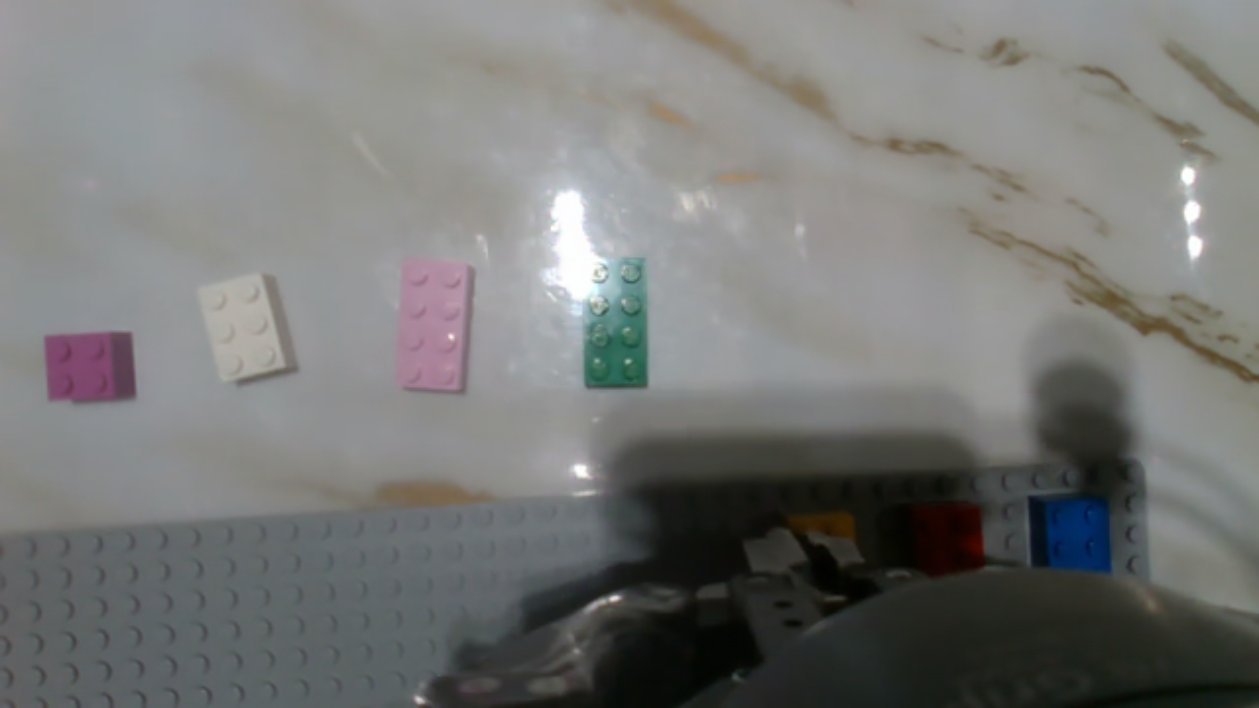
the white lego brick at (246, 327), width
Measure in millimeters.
17 millimetres
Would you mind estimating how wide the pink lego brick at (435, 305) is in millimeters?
17 millimetres
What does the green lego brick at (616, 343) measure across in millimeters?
15 millimetres
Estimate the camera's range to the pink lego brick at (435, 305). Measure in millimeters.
219 millimetres
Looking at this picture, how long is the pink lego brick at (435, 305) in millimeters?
31 millimetres
